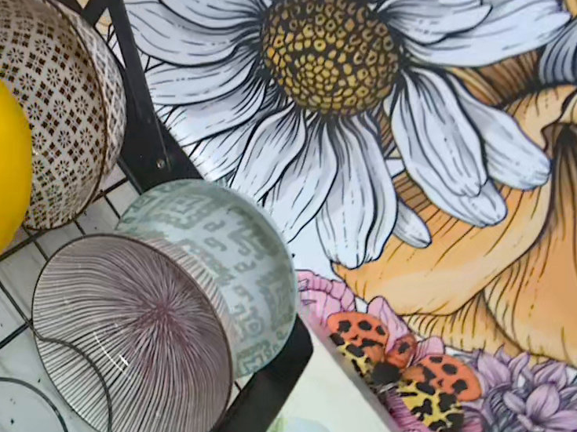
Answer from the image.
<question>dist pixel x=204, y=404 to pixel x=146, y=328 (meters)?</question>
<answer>Looks like 0.063 m.</answer>
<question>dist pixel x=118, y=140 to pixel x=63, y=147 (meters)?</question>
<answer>Looks like 0.028 m.</answer>
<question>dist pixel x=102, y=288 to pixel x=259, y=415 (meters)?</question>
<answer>Looks like 0.118 m.</answer>
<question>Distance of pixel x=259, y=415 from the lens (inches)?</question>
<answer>Maybe 12.3 in.</answer>
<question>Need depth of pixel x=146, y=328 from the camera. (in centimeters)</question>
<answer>Looks like 29.4 cm.</answer>
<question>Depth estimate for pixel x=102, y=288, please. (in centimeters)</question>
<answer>Close to 28.1 cm.</answer>
